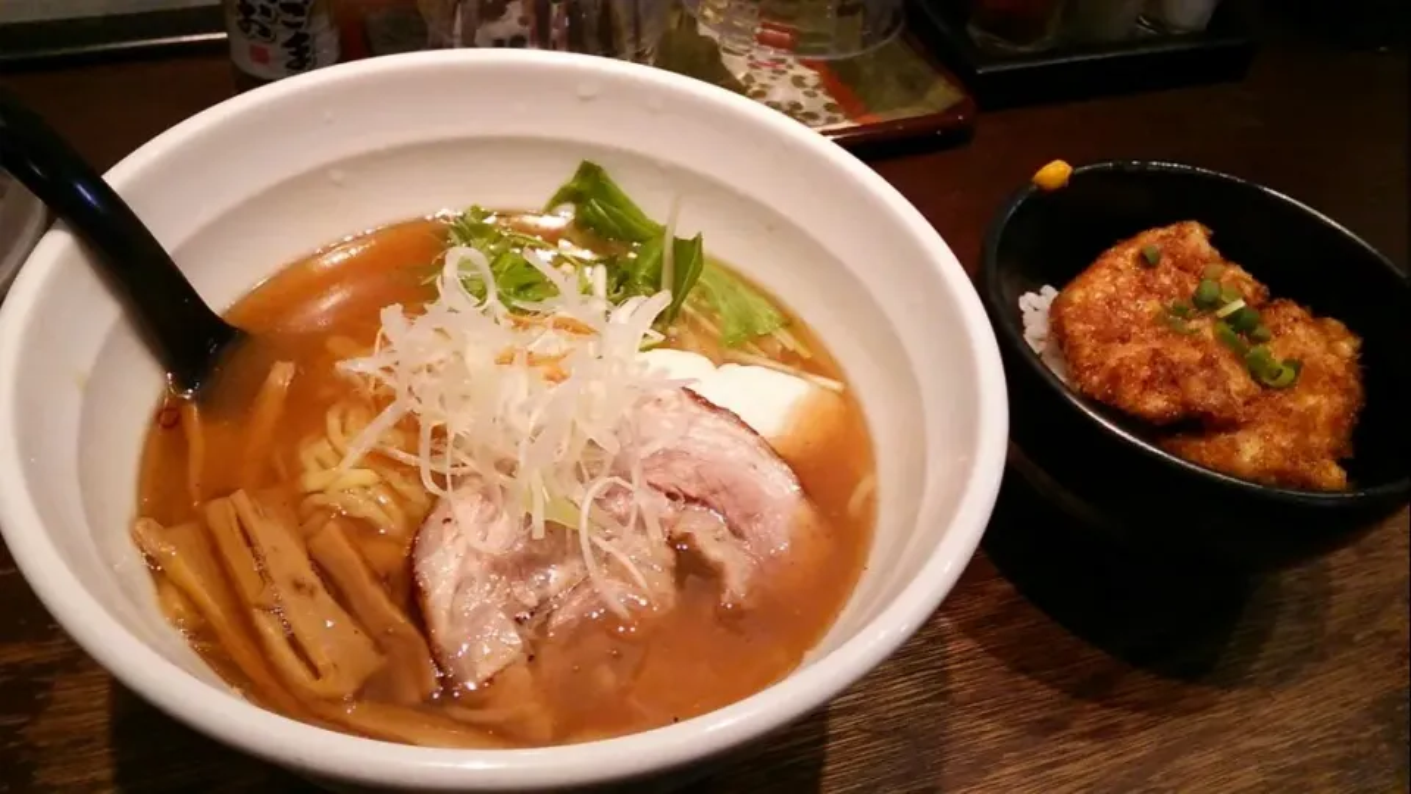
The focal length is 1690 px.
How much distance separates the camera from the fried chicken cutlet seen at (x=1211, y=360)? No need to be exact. ~16 in
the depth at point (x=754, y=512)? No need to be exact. ~14 in
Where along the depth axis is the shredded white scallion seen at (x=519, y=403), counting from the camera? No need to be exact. ~14 in
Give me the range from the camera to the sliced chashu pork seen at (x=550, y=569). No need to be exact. ~13 in
